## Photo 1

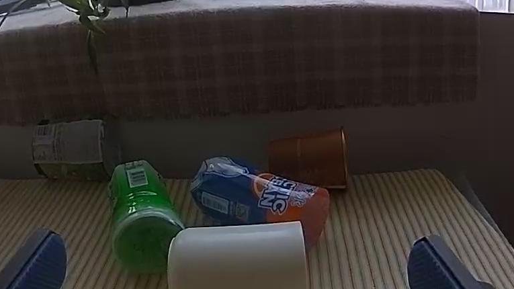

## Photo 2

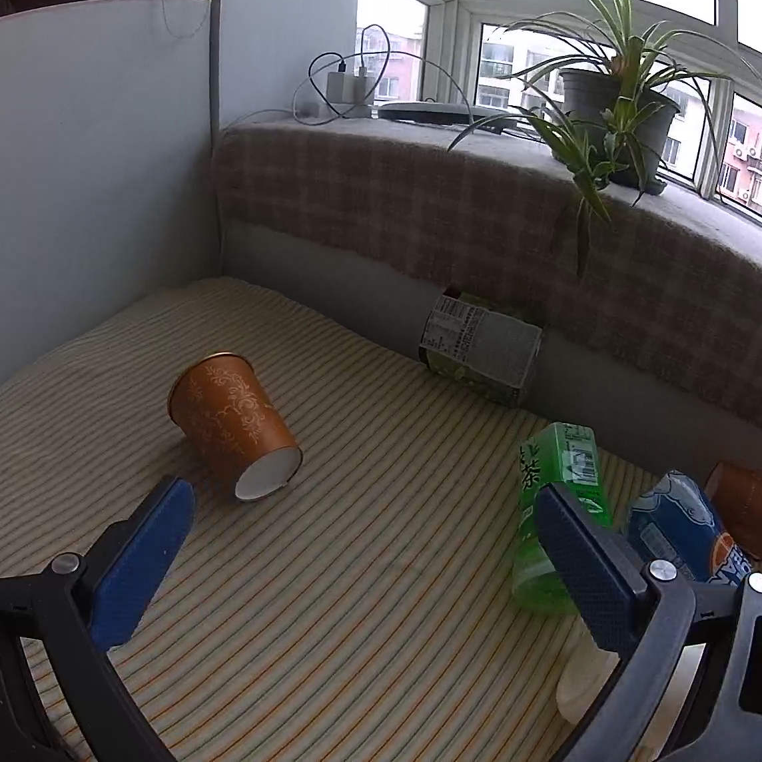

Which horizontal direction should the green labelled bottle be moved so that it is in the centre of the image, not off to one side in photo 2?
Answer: left
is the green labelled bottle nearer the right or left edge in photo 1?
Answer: left
